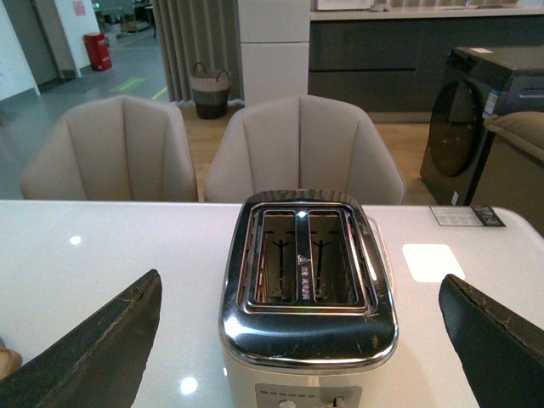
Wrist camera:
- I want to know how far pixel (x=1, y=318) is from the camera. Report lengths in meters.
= 0.521
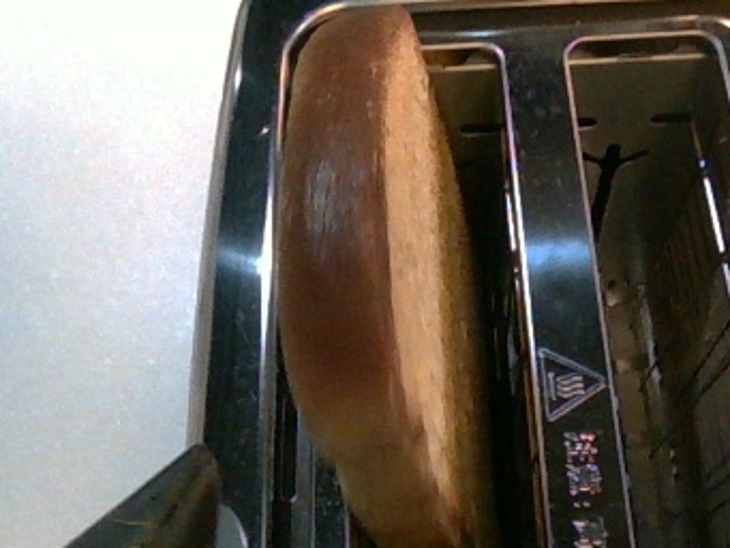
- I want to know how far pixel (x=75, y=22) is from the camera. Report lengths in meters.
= 0.490
